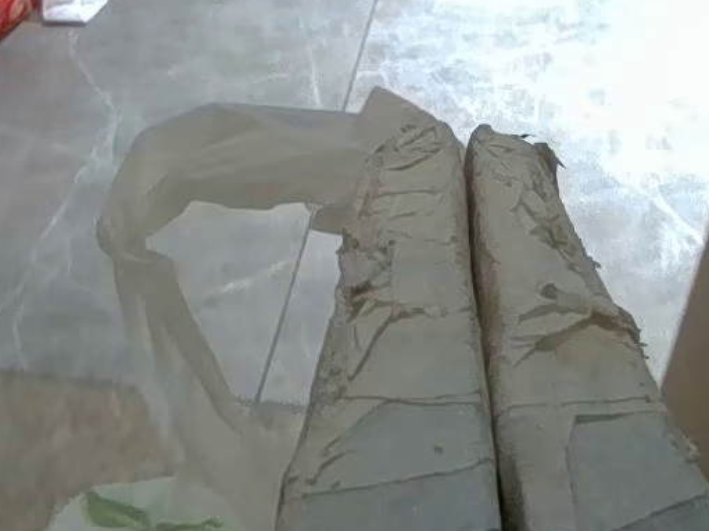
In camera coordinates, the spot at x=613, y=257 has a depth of 1.01m.
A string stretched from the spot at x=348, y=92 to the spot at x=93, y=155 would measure 0.36m.
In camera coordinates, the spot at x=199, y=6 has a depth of 1.41m.
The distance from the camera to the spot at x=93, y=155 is 1.18m.
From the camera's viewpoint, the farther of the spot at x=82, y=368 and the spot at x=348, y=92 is the spot at x=348, y=92.
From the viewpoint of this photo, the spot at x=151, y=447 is 0.88m away.
